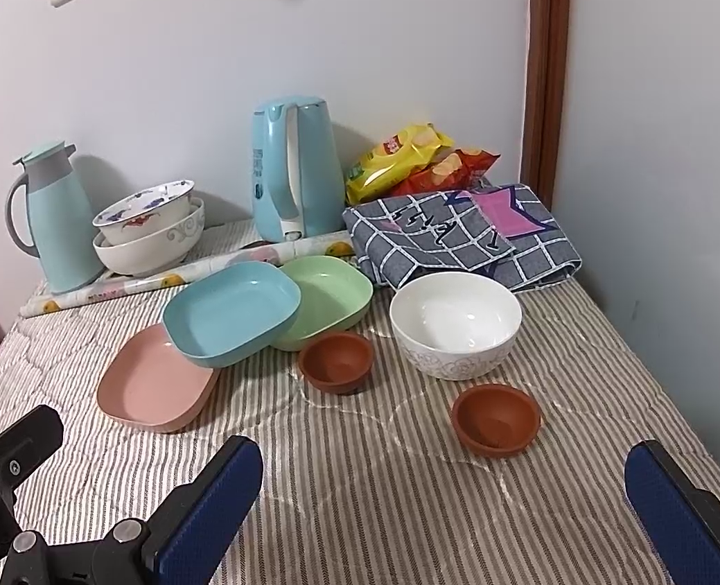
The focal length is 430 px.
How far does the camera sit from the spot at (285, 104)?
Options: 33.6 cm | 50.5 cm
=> 50.5 cm
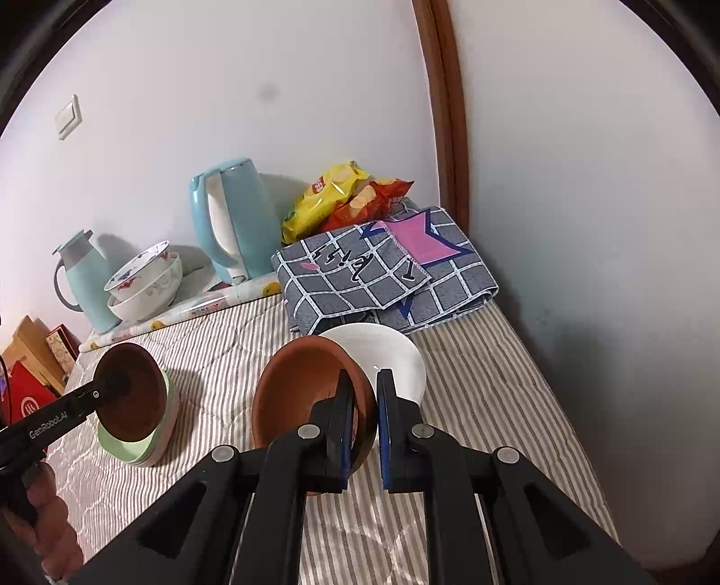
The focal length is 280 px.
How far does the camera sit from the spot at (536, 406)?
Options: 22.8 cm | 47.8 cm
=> 22.8 cm
